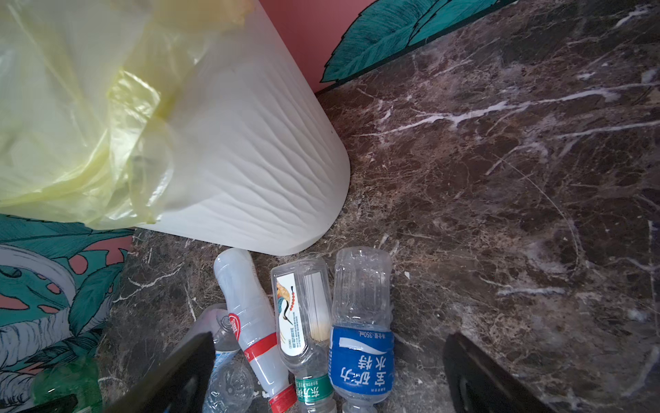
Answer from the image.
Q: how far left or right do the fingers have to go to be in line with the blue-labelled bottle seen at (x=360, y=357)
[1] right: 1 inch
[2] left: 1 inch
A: [1] right: 1 inch
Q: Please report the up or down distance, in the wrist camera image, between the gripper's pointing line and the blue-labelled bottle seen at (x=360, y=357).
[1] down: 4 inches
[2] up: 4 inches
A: [1] down: 4 inches
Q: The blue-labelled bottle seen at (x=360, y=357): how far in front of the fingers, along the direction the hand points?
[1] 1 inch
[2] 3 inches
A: [2] 3 inches
